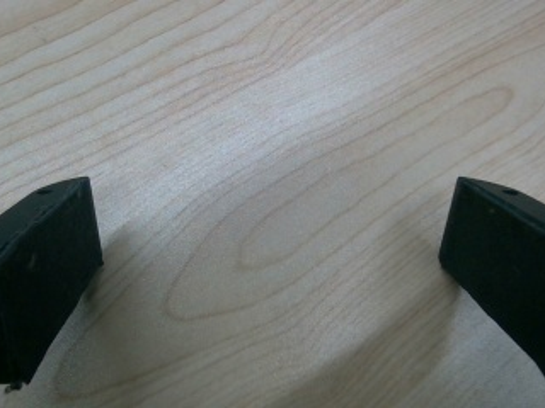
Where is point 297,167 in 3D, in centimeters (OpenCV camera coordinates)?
(0.7, -1.1, 10.7)

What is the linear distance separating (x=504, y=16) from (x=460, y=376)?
125 mm

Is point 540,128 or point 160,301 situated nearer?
point 160,301

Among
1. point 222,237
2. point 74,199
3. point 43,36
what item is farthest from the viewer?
point 43,36

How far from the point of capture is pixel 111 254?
0.093 metres

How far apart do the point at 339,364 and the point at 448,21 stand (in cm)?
12.3

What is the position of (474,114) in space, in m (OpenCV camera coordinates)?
(0.063, -0.028, 0.120)

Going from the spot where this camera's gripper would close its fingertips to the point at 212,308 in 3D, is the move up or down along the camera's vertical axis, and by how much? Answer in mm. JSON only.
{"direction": "down", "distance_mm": 24}

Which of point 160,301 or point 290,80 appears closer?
point 160,301

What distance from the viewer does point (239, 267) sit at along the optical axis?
0.310ft

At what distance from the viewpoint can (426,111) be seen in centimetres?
11.9

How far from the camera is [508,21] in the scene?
13.8 cm

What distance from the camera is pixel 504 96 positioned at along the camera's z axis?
0.124 metres

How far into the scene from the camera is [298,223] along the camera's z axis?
10.1 centimetres

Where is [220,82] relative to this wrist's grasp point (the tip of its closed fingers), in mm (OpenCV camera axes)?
(-18, -41, 5)

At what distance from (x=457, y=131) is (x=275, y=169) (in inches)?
2.27

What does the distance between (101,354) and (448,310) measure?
0.085 metres

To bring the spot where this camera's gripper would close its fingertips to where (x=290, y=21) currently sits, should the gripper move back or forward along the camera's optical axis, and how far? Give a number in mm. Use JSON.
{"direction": "forward", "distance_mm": 18}

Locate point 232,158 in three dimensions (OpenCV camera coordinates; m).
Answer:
(-0.012, -0.013, 0.107)

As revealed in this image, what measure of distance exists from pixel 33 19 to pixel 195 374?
0.422 ft

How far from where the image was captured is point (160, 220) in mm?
98

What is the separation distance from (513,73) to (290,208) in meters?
0.091

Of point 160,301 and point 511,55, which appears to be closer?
point 160,301

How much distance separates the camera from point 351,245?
10.0cm

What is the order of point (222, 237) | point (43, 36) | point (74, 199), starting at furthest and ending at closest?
point (43, 36), point (222, 237), point (74, 199)

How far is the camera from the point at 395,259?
0.325ft

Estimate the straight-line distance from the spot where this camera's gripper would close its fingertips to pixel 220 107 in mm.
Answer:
36
